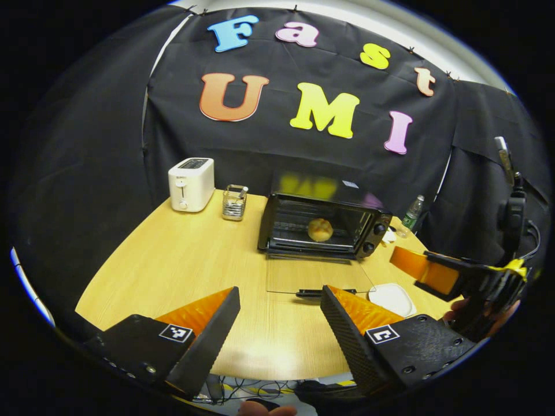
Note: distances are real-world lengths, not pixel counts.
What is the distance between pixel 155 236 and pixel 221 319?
1.489ft

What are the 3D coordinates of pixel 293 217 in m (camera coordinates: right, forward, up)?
(0.050, 0.557, -0.033)

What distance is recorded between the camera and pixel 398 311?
0.313 meters

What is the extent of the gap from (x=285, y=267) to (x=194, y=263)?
0.225 metres

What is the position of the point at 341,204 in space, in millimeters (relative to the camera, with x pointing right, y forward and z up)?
(147, 405, 9)

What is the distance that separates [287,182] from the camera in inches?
18.84

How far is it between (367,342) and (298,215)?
0.515m

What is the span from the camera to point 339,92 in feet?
2.357

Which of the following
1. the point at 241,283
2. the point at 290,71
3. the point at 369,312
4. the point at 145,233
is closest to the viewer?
the point at 369,312

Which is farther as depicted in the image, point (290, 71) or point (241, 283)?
point (290, 71)

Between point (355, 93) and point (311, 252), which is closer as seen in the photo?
point (311, 252)

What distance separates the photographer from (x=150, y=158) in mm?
705

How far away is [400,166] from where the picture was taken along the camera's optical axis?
84.8 centimetres

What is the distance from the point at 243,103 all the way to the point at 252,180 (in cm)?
42.3

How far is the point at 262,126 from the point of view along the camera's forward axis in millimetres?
770

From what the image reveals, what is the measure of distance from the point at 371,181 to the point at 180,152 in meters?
0.986

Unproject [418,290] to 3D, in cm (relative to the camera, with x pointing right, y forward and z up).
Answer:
(41.7, 37.4, -27.9)

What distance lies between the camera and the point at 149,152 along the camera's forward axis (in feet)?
2.248

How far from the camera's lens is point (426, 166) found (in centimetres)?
82.1

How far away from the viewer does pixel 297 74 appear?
2.190 feet

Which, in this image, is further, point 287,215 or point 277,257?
point 287,215

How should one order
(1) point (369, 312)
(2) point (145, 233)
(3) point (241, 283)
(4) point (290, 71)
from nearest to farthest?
(1) point (369, 312)
(3) point (241, 283)
(2) point (145, 233)
(4) point (290, 71)

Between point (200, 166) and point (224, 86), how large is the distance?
0.467 m
